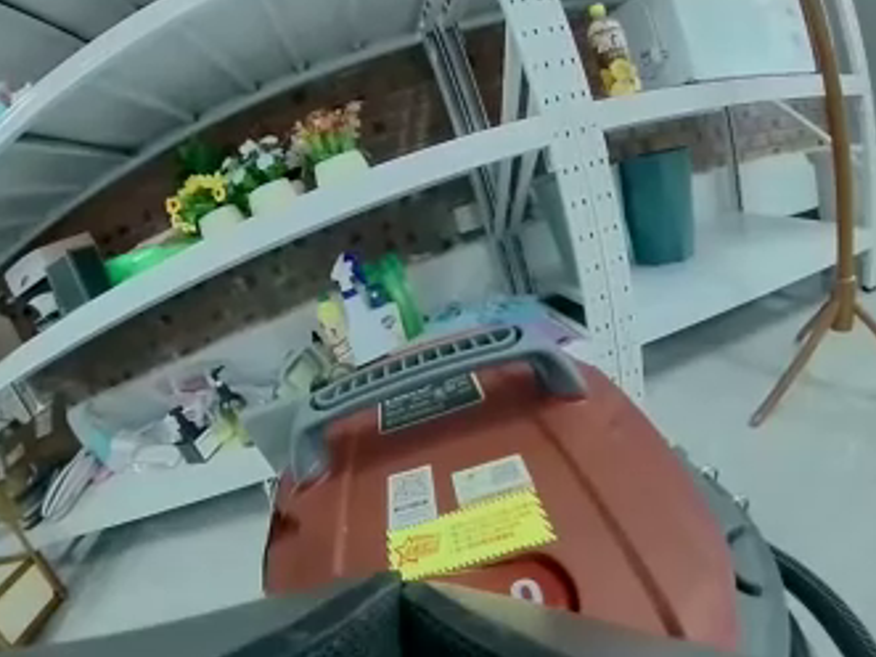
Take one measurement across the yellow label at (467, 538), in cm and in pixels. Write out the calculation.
True size ≈ 6.1 cm
Edge pixels: (390, 564), (543, 513)
Size in the image = √((543 - 390)² + (564 - 513)²) = 161 px
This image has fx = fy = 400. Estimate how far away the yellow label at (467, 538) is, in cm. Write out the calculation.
Distance = focal length · true size / size in the image = 400 · 6.1 / 161 = 15.2 cm
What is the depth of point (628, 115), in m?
0.579
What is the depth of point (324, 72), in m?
0.968
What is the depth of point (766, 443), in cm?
57.4
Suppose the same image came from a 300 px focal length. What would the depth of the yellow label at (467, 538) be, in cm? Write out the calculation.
Distance = focal length · true size / size in the image = 300 · 6.1 / 161 = 11.4 cm
